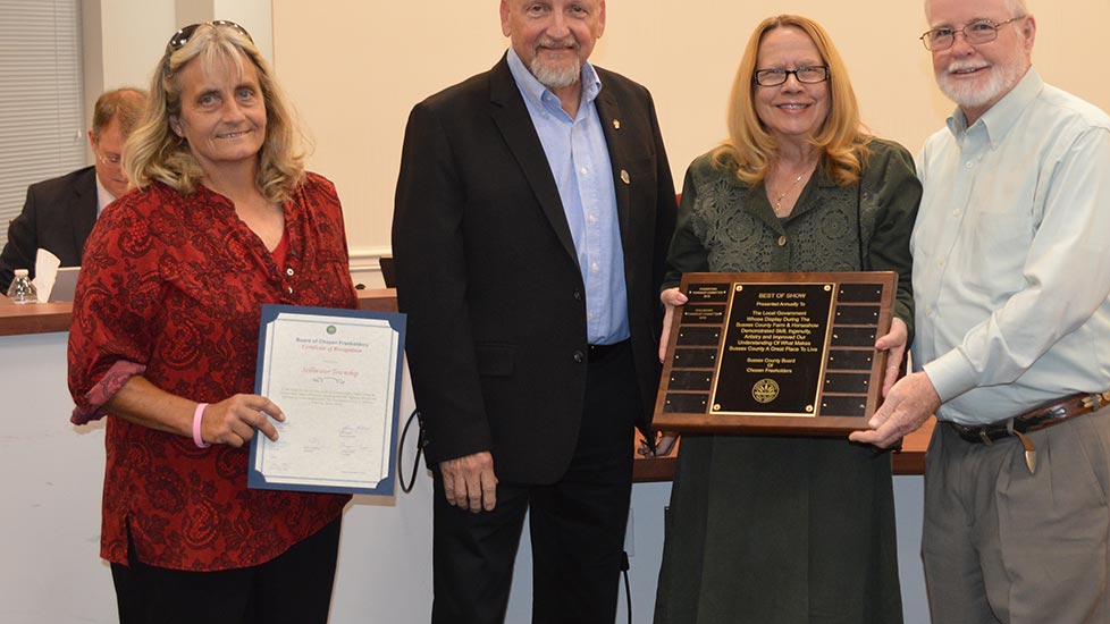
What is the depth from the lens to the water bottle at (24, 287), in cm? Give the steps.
Edge pixels: (22, 269), (22, 304)
Actual span across the line of sight ≈ 8.9 cm
Span in the image = 304 − 269 = 35 px
Focal length ≈ 1380 px
Distance from the camera = focal length × actual span / span in the image = 1380 × 8.9 / 35 = 350.9 cm
